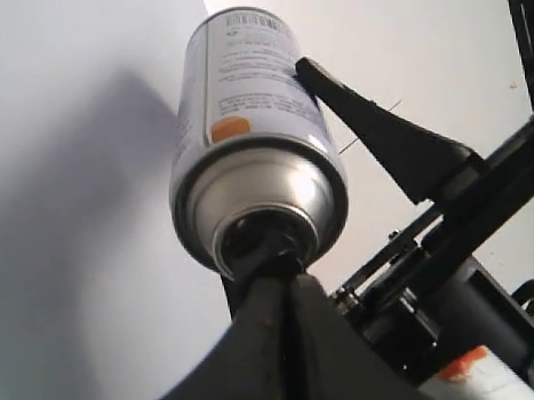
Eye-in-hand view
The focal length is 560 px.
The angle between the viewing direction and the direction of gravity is 46 deg.
